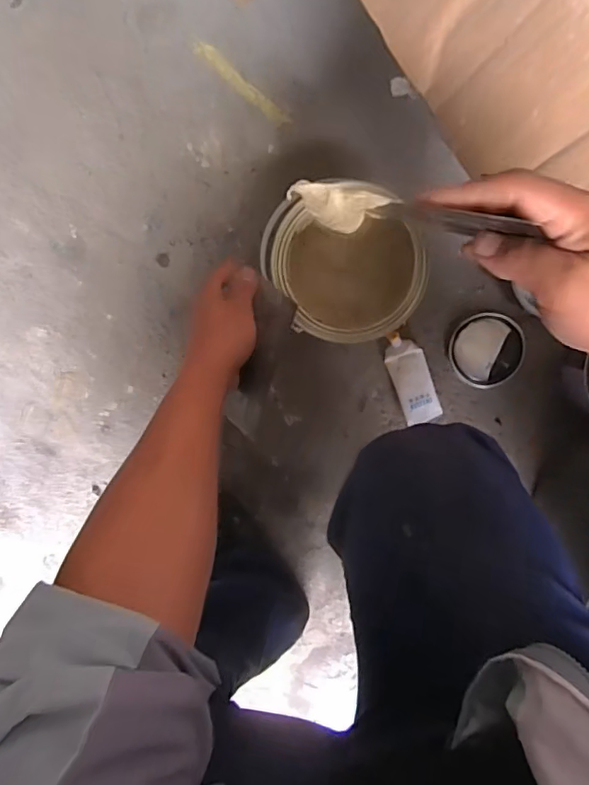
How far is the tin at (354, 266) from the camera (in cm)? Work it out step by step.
Endpoints: (260, 241), (424, 293)
Physical size: about 19.8 cm
Apparent size = sqrt((424 - 260)^2 + (293 - 241)^2) = 172 px
Focal length: about 530 px
Depth = focal length * physical size / apparent size = 530 * 19.8 / 172 = 61.0 cm
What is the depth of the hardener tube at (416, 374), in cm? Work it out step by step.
Endpoints: (394, 333), (426, 423)
Physical size: about 12.3 cm
Apparent size = sqrt((426 - 394)^2 + (423 - 333)^2) = 96 px
Depth = focal length * physical size / apparent size = 530 * 12.3 / 96 = 67.9 cm
